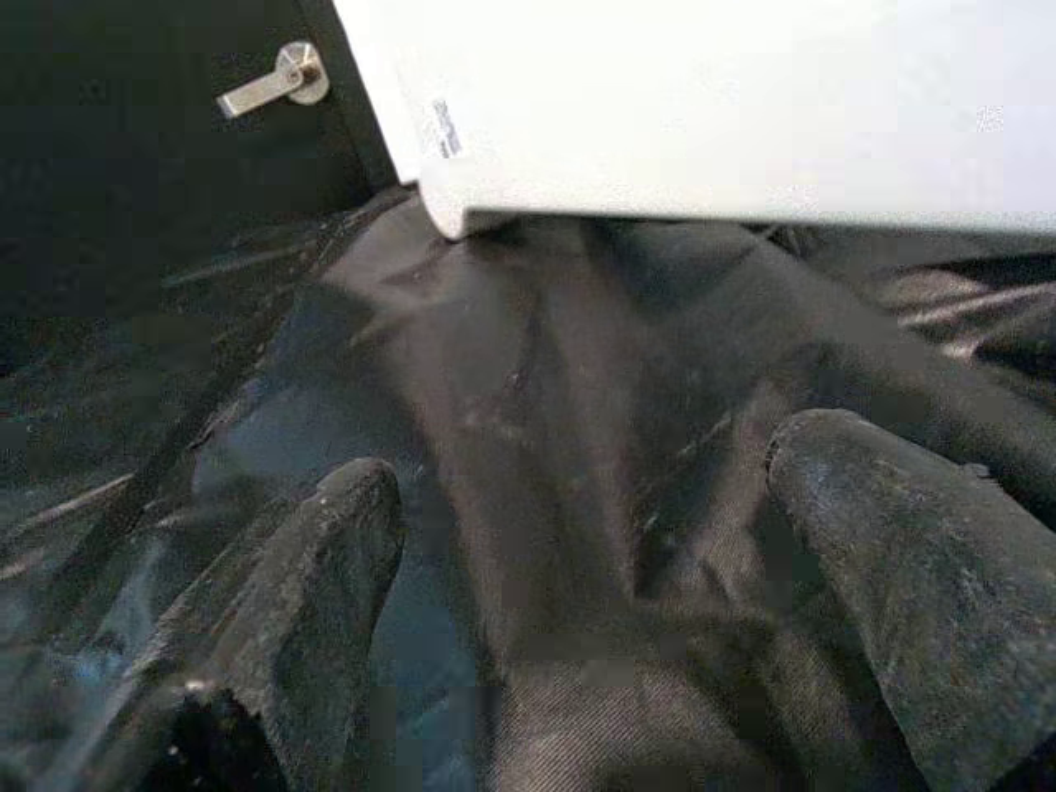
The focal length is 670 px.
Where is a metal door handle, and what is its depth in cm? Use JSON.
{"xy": [273, 81], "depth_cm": 71.7}
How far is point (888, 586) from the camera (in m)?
0.077
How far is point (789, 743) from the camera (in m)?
0.100
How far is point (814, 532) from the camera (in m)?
0.094
